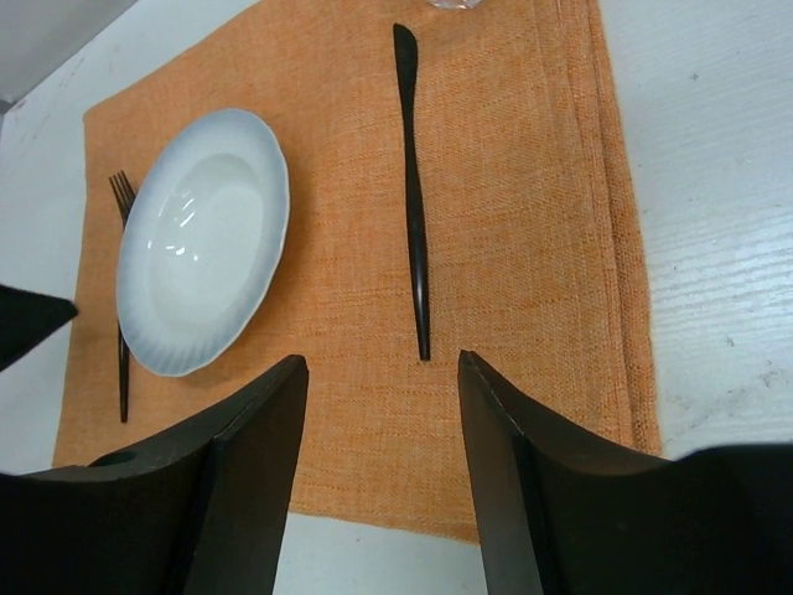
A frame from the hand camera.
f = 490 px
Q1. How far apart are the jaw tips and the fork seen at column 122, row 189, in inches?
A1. 15.9 in

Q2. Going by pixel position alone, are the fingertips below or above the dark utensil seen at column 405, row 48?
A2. below

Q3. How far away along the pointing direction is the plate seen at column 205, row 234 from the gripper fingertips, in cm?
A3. 18.6 cm

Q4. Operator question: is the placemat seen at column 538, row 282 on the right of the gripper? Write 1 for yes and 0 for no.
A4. 1

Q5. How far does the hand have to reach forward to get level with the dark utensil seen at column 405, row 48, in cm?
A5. 22.3 cm

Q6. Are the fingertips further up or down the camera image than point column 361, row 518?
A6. up

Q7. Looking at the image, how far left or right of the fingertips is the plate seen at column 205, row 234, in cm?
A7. 13.5 cm to the left

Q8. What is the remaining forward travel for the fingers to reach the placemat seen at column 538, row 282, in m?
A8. 0.070 m

